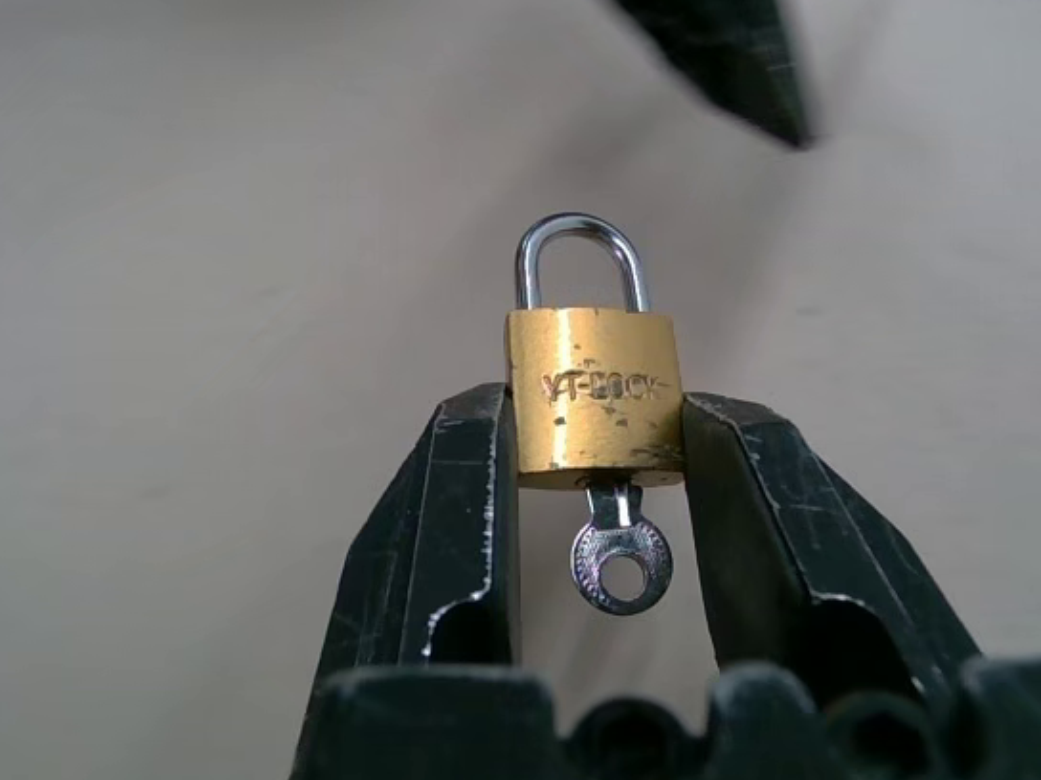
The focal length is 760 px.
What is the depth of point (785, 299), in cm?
16.5
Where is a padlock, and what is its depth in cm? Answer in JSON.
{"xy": [596, 387], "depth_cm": 10.1}
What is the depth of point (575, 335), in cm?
10.5
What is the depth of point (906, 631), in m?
0.061
